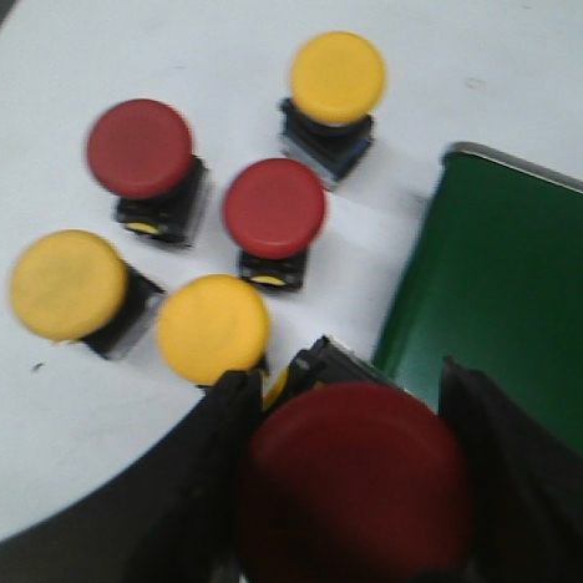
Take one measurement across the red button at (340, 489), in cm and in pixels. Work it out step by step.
Actual span ≈ 3.8 cm
Endpoints: (239, 489), (469, 489)
Span in pixels = 469 − 239 = 230 px
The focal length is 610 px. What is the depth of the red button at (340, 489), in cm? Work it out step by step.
Distance from the camera = focal length × actual span / span in pixels = 610 × 3.8 / 230 = 10.1 cm
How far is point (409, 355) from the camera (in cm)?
21.8
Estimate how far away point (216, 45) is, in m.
0.32
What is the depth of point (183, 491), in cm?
7.7
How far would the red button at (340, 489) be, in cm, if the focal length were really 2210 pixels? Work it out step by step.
Distance from the camera = focal length × actual span / span in pixels = 2210 × 3.8 / 230 = 36.5 cm
